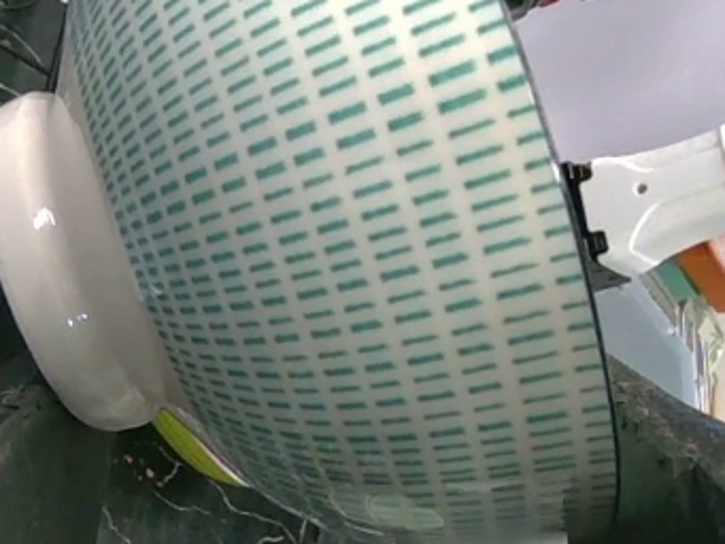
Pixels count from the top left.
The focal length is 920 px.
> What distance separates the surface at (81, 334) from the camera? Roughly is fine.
11 cm
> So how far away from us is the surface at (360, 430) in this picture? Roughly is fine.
9 cm
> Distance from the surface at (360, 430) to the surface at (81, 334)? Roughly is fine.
4 cm
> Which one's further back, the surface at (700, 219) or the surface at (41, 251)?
the surface at (700, 219)
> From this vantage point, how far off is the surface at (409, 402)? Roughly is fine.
9 cm
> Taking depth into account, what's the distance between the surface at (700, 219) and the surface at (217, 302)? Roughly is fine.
47 cm
